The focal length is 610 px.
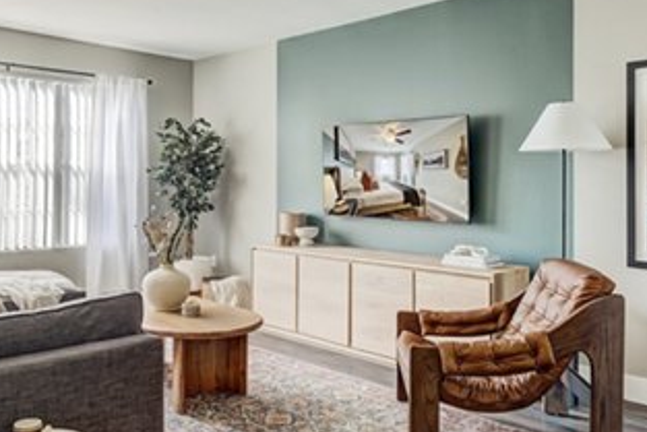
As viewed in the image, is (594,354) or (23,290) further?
(23,290)

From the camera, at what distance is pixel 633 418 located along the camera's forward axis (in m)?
3.52

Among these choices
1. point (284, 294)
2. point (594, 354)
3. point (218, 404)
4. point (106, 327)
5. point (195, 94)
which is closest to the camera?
point (106, 327)

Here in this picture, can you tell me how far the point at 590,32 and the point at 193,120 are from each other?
3905 millimetres

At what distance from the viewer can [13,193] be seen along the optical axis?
495 centimetres

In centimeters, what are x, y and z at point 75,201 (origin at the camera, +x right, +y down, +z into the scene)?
(-227, -13, 538)

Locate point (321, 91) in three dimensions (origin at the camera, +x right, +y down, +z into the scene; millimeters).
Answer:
(-34, -1070, 5242)

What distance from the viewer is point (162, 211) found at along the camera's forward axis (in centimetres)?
607

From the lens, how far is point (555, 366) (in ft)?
9.21

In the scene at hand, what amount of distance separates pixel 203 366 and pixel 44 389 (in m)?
1.59

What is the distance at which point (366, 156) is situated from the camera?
4.88 meters

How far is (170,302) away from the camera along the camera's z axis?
3558 mm

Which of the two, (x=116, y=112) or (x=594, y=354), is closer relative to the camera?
(x=594, y=354)

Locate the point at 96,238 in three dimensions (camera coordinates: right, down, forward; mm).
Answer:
(-2095, 207, 5447)

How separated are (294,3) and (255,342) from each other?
2.58 meters

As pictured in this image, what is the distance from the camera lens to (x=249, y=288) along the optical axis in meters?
5.51

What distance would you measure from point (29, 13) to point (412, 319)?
3.59 meters

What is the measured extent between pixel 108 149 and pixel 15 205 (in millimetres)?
983

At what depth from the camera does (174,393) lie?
3.27 metres

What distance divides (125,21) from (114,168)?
1.43 metres

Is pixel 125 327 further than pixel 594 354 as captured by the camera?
No

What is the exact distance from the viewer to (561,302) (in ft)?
9.96

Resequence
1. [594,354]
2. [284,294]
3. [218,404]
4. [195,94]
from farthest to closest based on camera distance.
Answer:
[195,94] > [284,294] > [218,404] > [594,354]
